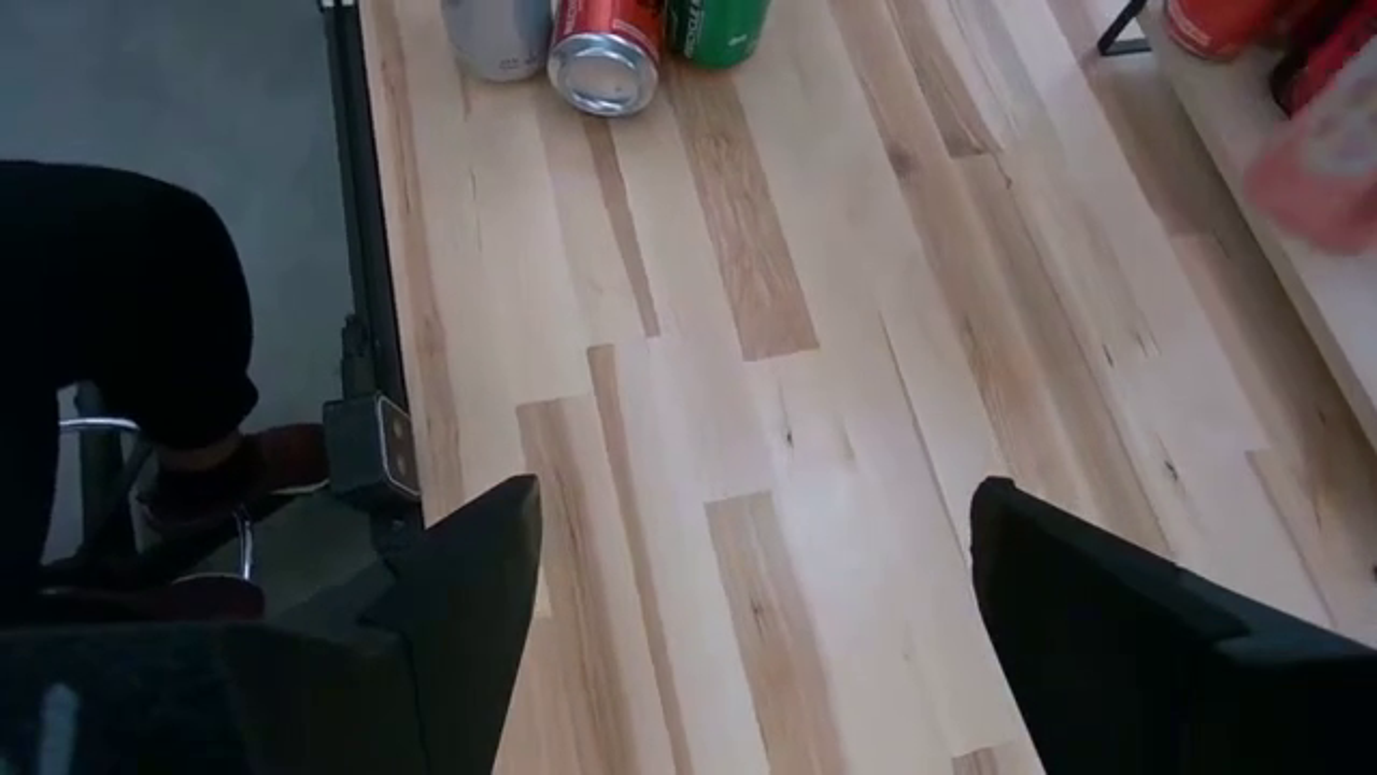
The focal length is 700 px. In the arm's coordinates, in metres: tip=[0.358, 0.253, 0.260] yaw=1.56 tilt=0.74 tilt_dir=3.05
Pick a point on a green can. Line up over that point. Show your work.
Green can: pixel (719, 35)
Going straight down, the gripper lands at: (675, 614)
Error right in the picture ≈ 0.018 m
Error up in the picture ≈ 0.344 m
Picture right, in the arm's axes = (cos(yaw), sin(yaw)) = (cos(1.56), sin(1.56)) = (0.011, 1.000)
Picture up, in the arm's axes = (-sin(yaw), cos(yaw)) = (-1.000, 0.011)
Move = error right * picture right + error up * picture up = 0.018 * (0.011, 1.000) + 0.344 * (-1.000, 0.011) = (-0.344, 0.022) m
New position = tip + move = (0.358, 0.253) + (-0.344, 0.022) = (0.014, 0.275) m
Distance to move = sqrt((-0.344)^2 + 0.022^2) = 0.345 m
Already lined up (within 0.02 m)? 0.345 >= 0.02, so no
